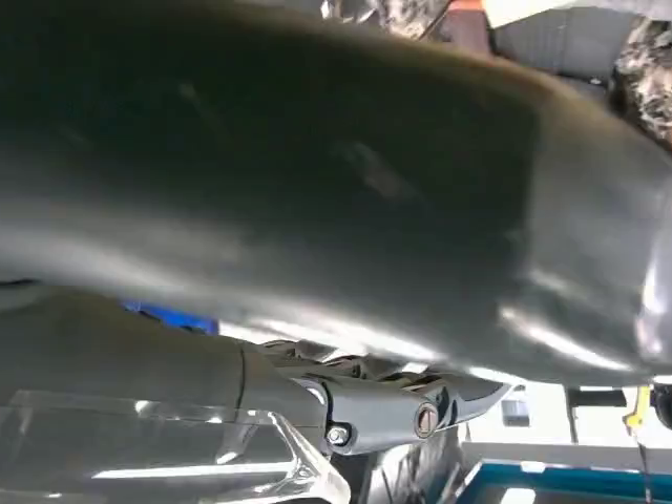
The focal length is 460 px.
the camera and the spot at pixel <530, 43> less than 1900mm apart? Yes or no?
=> yes
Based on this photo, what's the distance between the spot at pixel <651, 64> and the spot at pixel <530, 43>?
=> 307mm
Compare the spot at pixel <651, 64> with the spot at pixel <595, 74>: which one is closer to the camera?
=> the spot at pixel <651, 64>
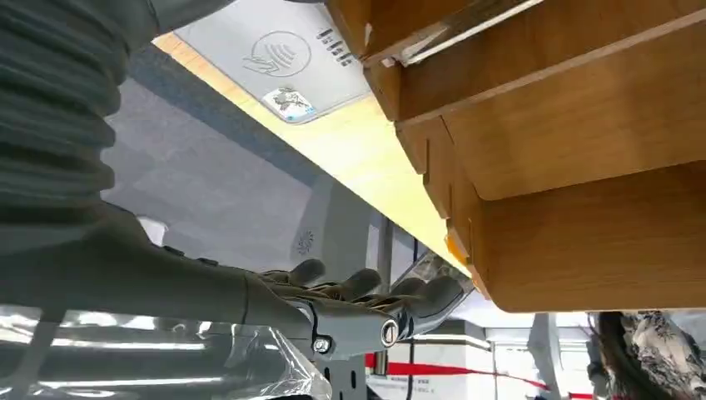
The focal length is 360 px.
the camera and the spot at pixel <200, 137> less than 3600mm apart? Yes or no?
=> yes
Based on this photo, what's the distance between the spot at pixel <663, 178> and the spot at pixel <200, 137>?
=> 1675mm
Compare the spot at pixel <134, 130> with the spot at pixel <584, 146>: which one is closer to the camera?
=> the spot at pixel <584, 146>
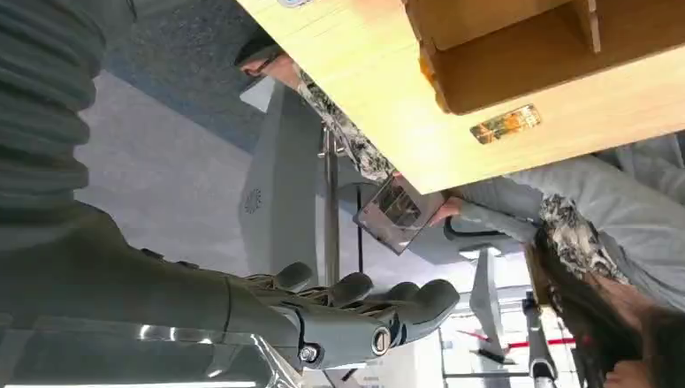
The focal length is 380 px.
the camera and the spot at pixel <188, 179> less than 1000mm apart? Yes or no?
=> no
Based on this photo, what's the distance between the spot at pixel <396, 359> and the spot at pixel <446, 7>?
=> 4589mm
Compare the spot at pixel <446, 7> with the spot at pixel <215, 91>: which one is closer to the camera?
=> the spot at pixel <446, 7>
